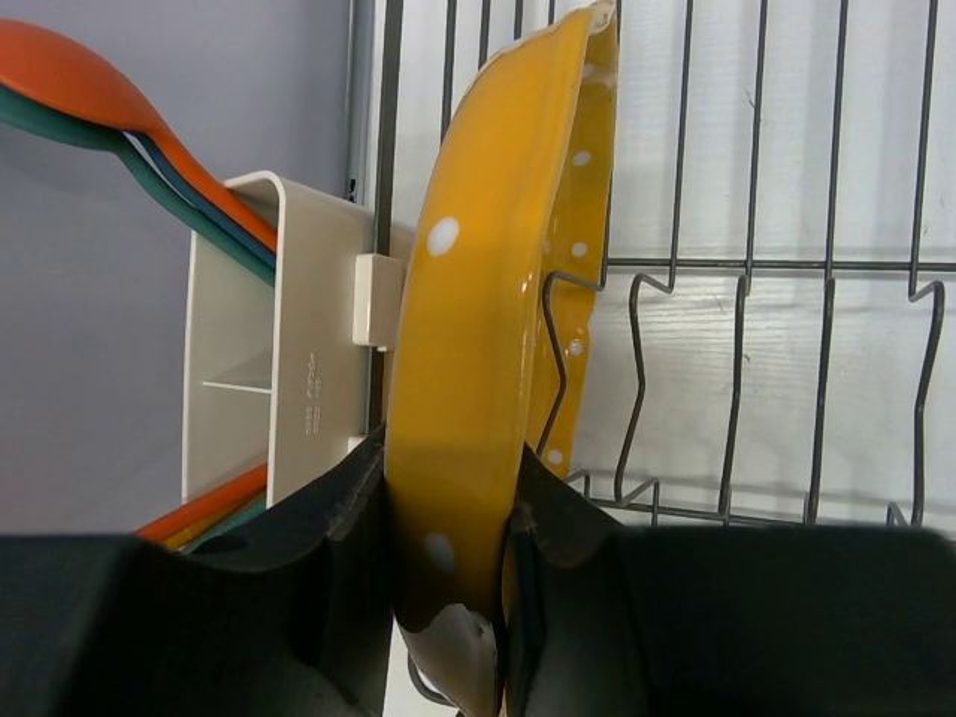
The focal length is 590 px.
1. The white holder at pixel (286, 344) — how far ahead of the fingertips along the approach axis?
2.8 cm ahead.
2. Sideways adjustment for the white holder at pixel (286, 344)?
It comes to 4.7 cm to the left.
